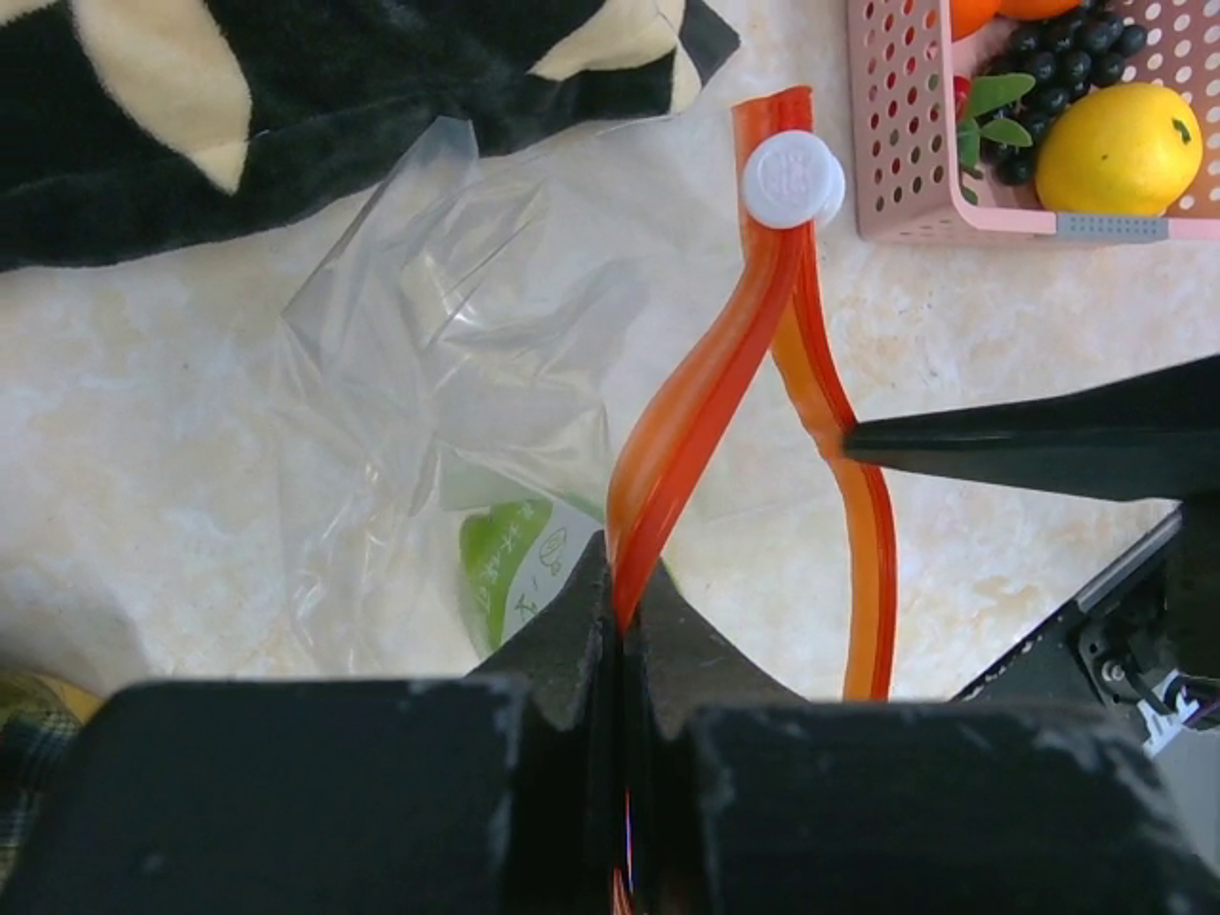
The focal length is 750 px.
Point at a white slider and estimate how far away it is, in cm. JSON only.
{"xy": [795, 182], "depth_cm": 12.0}
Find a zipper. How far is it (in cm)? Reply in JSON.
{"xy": [715, 365], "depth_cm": 11.8}
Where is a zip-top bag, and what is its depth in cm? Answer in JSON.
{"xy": [441, 325], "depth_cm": 35.2}
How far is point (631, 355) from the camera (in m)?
0.38
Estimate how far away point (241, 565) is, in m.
0.33
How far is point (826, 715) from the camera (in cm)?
3.3
